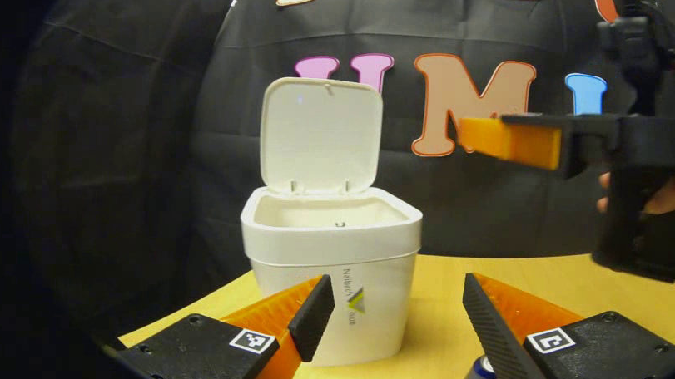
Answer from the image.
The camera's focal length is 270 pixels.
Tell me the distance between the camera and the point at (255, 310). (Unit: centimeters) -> 10.9 cm
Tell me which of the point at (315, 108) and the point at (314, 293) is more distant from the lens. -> The point at (315, 108)
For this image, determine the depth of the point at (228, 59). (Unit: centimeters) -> 80.3 cm
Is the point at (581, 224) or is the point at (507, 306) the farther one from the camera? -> The point at (581, 224)
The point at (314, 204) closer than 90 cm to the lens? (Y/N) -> Y
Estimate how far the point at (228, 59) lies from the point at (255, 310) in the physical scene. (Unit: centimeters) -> 98.2 cm
